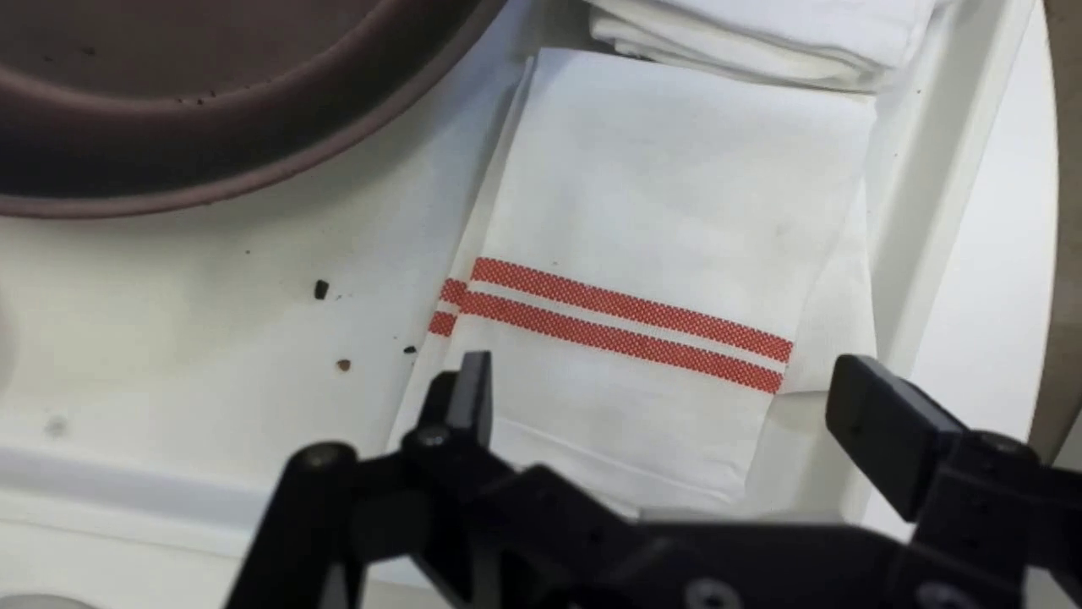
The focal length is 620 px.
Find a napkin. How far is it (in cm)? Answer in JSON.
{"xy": [651, 229], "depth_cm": 25.1}
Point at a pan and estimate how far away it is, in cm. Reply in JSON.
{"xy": [194, 127], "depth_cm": 23.1}
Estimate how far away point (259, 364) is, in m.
0.256
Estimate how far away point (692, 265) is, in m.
0.253
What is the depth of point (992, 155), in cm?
28.6
